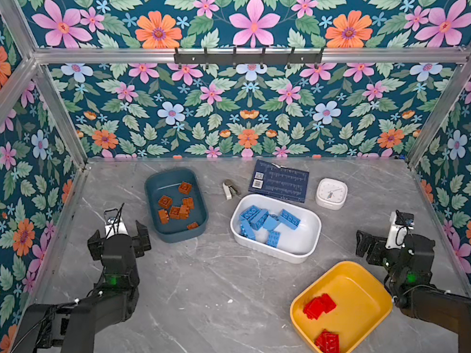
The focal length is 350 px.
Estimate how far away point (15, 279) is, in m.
0.918
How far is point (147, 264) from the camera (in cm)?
96.9
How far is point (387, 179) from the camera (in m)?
1.172
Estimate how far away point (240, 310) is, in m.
0.892
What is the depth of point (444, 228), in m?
1.100
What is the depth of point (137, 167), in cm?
120.6
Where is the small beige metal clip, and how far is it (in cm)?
(228, 186), 112.2 cm
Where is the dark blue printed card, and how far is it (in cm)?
(271, 179), 115.1 cm
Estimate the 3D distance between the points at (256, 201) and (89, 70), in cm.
61.4
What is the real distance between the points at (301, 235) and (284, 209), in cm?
9.1
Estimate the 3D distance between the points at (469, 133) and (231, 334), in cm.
86.0
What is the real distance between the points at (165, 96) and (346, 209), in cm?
66.4
